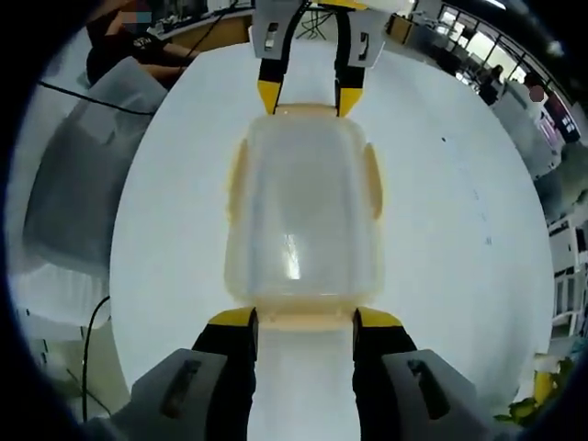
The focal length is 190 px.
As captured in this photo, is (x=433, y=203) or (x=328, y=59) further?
(x=328, y=59)

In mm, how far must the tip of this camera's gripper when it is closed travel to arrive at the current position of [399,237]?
141

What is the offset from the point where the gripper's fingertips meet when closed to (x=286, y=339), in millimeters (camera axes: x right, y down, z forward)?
(-27, 62, 44)

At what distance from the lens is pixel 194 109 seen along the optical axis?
0.28 m

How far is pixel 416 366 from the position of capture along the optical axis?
1.84 inches

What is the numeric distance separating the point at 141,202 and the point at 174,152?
0.09 metres

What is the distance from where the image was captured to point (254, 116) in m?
0.27

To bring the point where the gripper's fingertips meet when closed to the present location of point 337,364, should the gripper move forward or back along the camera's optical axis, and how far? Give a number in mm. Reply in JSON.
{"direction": "forward", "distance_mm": 35}

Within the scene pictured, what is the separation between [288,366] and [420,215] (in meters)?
0.24

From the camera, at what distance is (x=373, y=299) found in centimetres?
18.8

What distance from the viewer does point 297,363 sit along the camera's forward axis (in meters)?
0.16

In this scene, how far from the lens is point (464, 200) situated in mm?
240

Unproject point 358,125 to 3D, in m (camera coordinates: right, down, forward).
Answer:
(0.089, -0.153, 0.267)

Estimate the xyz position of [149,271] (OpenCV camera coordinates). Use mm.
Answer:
(-189, 59, 182)

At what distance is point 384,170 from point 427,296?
0.577 ft

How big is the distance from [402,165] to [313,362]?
280 millimetres

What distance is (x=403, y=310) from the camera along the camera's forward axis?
18.5 centimetres

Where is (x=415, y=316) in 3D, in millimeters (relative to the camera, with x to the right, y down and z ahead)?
(134, 109, 182)

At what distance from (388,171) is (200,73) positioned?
1.615 feet

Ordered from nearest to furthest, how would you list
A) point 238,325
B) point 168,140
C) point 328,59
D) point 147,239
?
point 238,325 → point 147,239 → point 168,140 → point 328,59

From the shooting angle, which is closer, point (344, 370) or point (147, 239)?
point (344, 370)

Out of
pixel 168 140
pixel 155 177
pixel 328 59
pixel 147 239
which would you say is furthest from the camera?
pixel 328 59

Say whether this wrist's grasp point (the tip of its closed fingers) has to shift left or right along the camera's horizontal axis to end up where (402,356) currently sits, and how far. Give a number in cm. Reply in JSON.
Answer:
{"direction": "right", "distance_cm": 2.8}

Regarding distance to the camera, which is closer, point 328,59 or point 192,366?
point 192,366

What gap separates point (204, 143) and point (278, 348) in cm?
28.6

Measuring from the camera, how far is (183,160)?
236 millimetres

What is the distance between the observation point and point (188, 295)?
0.585 feet
